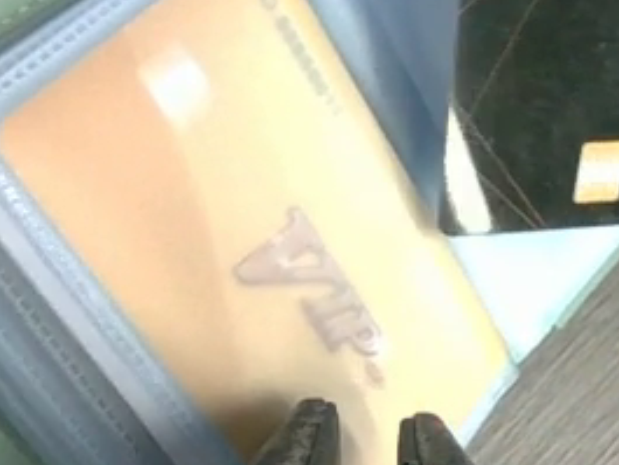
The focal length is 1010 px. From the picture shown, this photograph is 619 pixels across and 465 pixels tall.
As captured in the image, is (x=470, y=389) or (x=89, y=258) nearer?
(x=89, y=258)

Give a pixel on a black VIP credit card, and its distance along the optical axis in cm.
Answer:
[615,3], 15.0 cm

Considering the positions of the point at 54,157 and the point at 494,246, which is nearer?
the point at 54,157

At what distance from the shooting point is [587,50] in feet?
0.50

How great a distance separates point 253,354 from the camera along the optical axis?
0.14 metres

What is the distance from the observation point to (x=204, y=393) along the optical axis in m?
0.14

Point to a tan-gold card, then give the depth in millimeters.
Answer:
[232,211], 143 millimeters

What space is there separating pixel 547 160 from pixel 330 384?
1.96 inches

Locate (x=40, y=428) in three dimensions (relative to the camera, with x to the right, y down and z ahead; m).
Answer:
(-0.035, 0.026, 0.134)

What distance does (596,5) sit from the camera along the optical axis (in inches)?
5.90

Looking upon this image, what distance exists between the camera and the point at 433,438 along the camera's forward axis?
12.5cm

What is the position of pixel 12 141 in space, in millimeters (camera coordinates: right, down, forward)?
(-35, -11, 125)

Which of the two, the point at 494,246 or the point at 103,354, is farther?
the point at 494,246

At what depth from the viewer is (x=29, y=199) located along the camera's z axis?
126 millimetres

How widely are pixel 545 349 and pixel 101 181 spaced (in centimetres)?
10.8

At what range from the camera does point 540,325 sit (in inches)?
7.53

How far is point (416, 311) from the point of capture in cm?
16.4

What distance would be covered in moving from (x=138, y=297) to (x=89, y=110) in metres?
0.02

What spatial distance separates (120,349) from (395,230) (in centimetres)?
5.2
